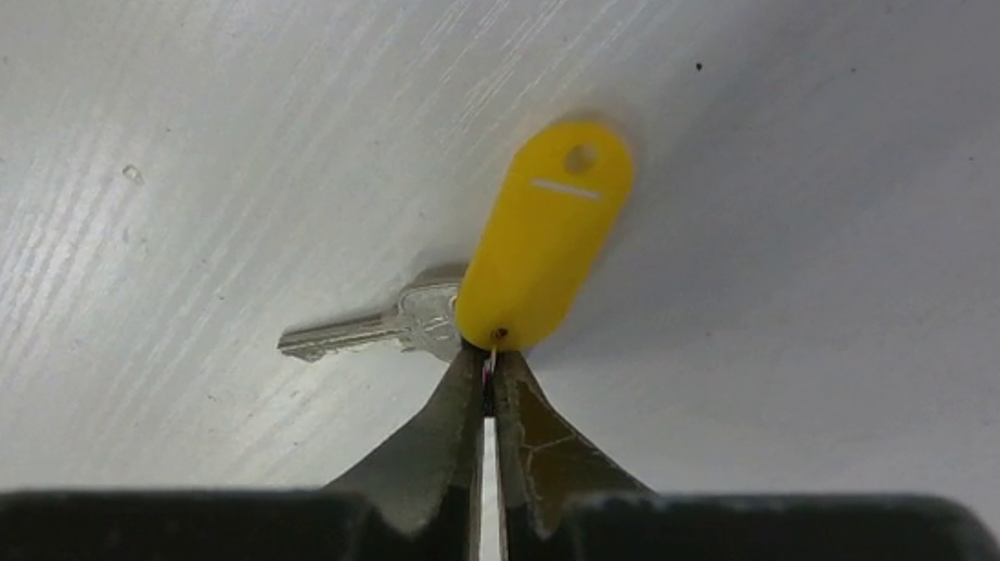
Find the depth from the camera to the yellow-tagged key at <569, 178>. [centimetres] 12.0 cm.
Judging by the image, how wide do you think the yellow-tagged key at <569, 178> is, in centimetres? 2.0 cm.
